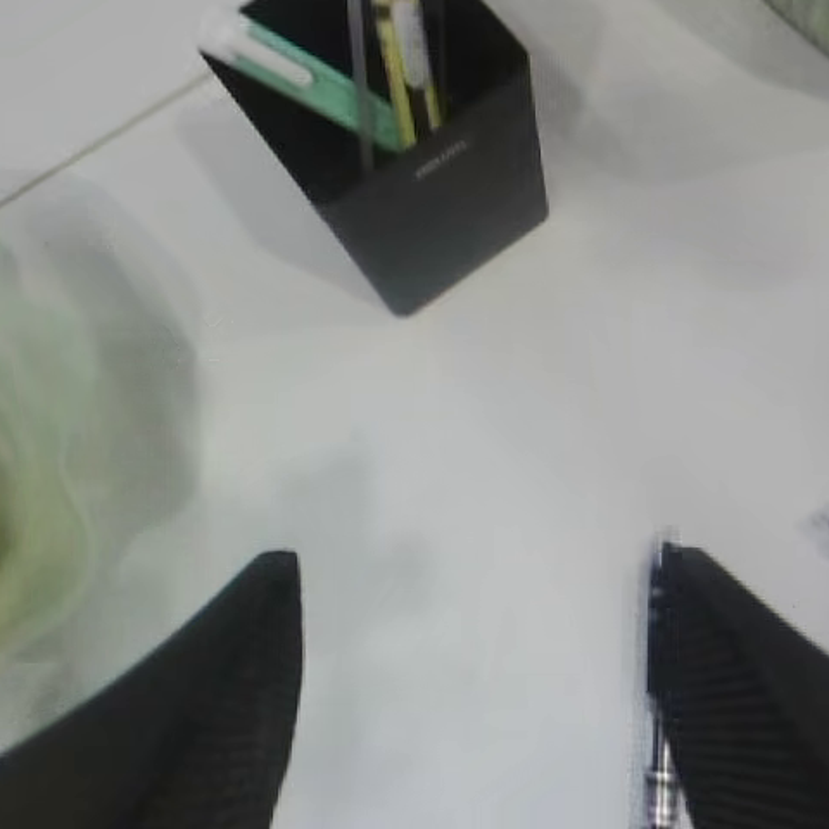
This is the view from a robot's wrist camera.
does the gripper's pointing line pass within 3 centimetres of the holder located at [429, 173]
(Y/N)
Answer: N
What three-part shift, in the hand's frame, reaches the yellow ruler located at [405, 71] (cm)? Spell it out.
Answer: two centimetres to the left, seven centimetres up, nineteen centimetres forward
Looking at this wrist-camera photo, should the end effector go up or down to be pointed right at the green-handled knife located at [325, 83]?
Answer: up
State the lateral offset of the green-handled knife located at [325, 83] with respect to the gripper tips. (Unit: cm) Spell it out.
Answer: five centimetres to the left
